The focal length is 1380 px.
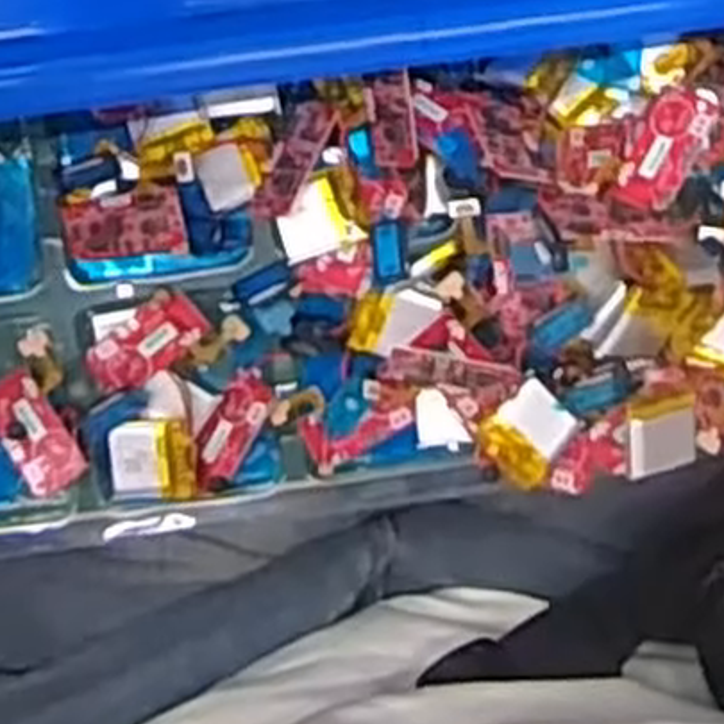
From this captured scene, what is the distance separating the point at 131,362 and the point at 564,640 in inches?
7.59

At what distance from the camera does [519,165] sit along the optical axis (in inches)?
11.70

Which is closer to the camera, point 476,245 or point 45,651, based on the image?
point 476,245

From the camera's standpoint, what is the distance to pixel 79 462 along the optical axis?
0.34 m

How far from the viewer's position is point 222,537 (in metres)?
0.49

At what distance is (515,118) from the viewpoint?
310 mm

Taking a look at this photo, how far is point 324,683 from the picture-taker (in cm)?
47.0

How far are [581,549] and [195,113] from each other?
0.26 metres

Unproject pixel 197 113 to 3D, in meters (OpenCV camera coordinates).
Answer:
(-0.039, -0.058, 0.323)

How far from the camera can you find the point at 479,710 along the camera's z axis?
16.60 inches

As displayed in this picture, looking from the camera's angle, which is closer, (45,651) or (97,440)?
(97,440)

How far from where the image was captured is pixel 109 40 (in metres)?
0.32

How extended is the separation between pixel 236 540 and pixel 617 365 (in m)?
0.21

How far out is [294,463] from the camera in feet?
1.10

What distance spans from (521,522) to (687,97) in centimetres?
23.5

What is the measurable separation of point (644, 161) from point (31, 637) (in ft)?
0.94

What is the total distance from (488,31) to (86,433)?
0.13 meters

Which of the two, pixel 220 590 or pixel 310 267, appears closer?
pixel 310 267

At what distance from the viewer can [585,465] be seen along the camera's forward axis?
1.092 ft

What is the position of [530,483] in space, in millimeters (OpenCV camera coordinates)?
(39, 28, 326)

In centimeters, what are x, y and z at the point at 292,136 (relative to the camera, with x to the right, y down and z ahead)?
(-1.6, -5.2, 31.4)
